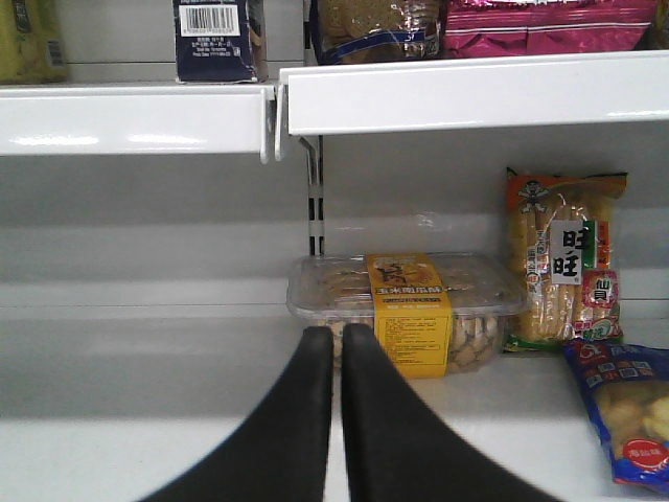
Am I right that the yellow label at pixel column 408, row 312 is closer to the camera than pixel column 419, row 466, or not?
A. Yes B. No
B.
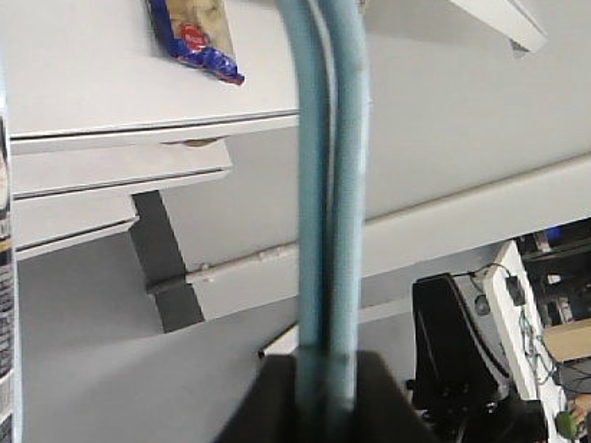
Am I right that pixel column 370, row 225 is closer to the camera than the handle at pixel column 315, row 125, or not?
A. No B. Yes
A.
